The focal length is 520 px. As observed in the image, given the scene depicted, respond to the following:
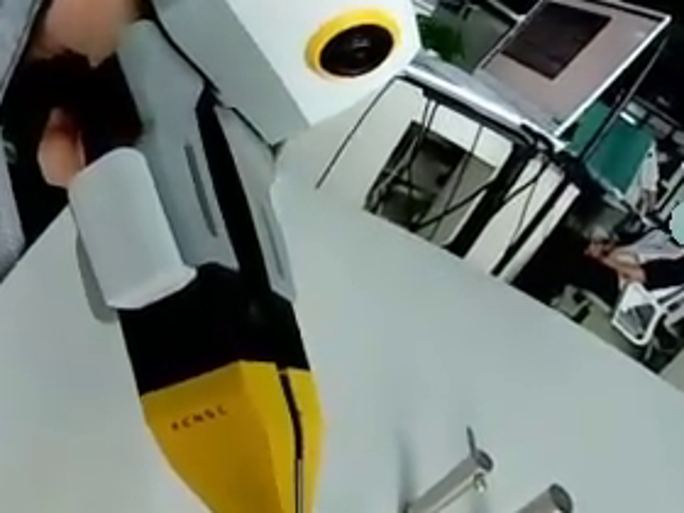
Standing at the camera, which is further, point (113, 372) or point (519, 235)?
point (519, 235)

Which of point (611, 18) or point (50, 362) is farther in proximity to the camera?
point (611, 18)

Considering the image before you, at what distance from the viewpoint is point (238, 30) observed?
0.12 m

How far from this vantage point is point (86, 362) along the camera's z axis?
0.24 metres

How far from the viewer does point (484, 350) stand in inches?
18.17

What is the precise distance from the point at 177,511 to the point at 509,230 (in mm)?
2035

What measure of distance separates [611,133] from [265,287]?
182.3 cm

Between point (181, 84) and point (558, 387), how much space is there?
0.48 metres

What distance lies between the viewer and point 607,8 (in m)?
0.63

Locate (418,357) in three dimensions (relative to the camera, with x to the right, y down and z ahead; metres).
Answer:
(0.061, 0.077, 0.393)

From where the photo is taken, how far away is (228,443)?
0.10 m

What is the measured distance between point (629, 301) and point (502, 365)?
2074 millimetres

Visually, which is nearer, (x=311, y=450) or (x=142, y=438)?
(x=311, y=450)

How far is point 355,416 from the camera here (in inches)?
12.03

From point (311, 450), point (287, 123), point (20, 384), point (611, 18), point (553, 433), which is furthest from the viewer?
point (611, 18)

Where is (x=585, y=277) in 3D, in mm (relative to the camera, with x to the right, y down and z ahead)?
(1129, 52, 2214)

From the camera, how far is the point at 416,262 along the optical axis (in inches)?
21.14

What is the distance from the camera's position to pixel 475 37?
3.92 meters

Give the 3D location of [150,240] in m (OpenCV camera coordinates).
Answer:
(-0.036, -0.004, 0.095)

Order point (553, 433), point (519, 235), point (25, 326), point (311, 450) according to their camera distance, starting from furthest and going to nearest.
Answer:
point (519, 235)
point (553, 433)
point (25, 326)
point (311, 450)

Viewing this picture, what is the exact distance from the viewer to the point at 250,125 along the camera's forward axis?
166 mm

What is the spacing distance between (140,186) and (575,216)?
2426 mm
